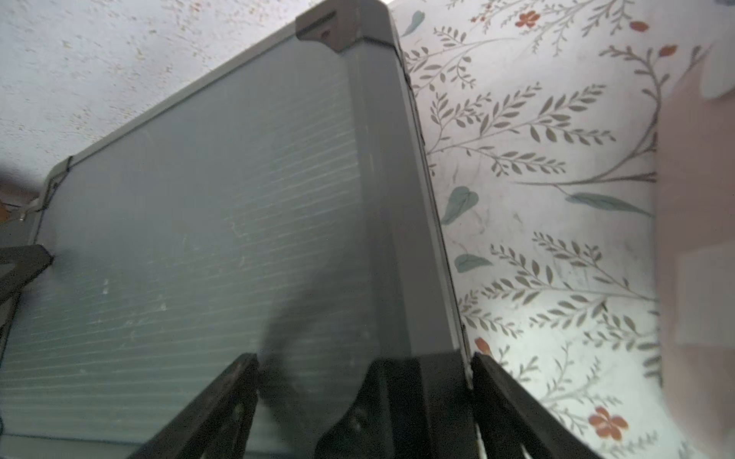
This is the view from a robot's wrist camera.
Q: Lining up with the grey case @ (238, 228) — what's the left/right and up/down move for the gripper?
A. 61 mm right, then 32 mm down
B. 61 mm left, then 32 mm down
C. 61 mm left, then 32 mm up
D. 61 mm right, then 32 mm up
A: C.
